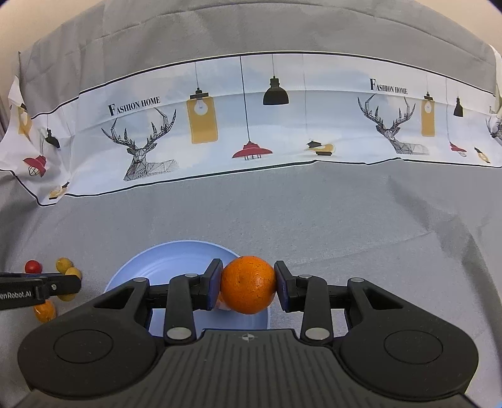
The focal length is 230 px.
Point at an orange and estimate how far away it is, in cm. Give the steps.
Pixel: (248, 279)
Edges: (248, 255), (248, 314)
Size in the image = 314 - 255 = 59 px
True size ~ 3.2 cm
Depth = focal length * true size / size in the image = 230 * 3.2 / 59 = 12.5 cm
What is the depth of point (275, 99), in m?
0.477
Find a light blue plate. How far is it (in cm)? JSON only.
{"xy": [164, 261], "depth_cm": 28.3}
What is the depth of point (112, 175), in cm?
45.9
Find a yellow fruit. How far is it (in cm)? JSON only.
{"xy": [63, 264], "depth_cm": 26.6}
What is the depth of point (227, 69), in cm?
43.7
